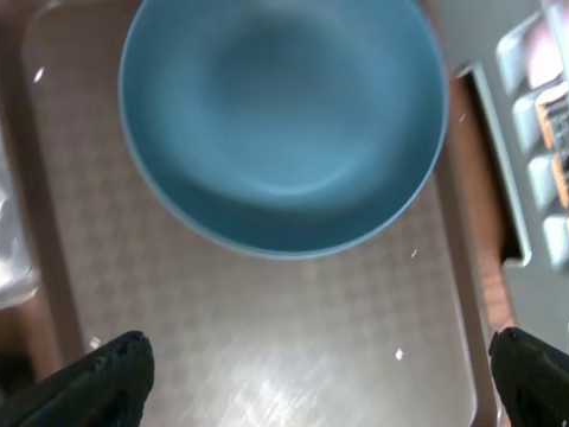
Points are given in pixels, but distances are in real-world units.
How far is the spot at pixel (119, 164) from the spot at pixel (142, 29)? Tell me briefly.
Close to 0.092 m.
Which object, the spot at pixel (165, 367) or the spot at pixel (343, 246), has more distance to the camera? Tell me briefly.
The spot at pixel (165, 367), I'd say.
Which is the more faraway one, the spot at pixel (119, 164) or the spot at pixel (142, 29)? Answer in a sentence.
The spot at pixel (119, 164) is farther.
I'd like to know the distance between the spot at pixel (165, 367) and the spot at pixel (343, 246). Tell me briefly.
roughly 0.156 m
